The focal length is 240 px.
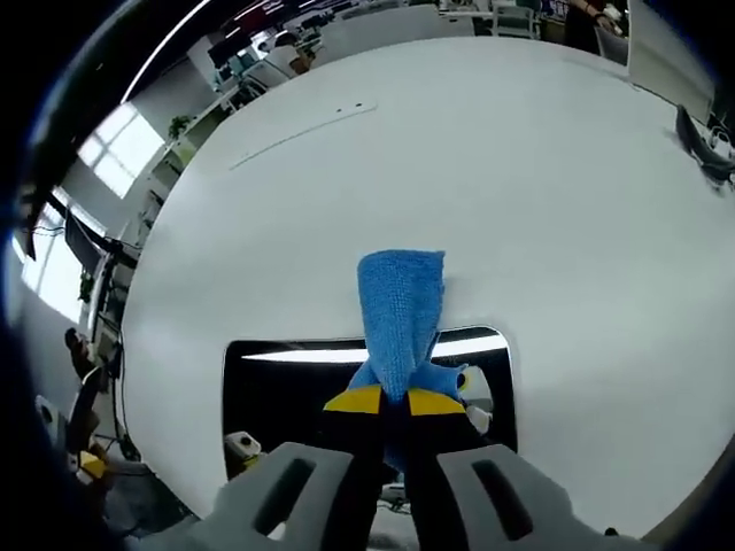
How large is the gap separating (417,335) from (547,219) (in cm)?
13.9

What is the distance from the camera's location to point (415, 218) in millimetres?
183

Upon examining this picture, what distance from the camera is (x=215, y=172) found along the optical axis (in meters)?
0.353

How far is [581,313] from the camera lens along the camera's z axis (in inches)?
4.72

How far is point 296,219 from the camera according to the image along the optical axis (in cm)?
22.0

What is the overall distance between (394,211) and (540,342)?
146 millimetres

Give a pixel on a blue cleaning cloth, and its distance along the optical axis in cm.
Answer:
(400, 301), 11.3 cm

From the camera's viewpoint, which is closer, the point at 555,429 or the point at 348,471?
the point at 348,471

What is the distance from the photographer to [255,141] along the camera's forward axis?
34.4cm

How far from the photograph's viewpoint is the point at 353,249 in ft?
0.614

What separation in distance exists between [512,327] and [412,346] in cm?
7.1

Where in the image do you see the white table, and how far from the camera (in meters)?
(494, 172), 0.181 meters

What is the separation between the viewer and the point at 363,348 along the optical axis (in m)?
0.152

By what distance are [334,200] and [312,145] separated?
125 mm

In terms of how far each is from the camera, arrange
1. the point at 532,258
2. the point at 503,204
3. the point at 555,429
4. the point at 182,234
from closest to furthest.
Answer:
the point at 555,429 < the point at 532,258 < the point at 503,204 < the point at 182,234

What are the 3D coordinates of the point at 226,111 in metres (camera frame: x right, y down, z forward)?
(-2.293, -2.500, 2.396)

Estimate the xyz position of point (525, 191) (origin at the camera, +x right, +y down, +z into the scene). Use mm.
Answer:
(121, -74, 166)

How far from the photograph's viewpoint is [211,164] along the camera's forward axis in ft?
1.253

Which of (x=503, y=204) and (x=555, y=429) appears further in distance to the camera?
(x=503, y=204)

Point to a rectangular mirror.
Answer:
[287, 385]
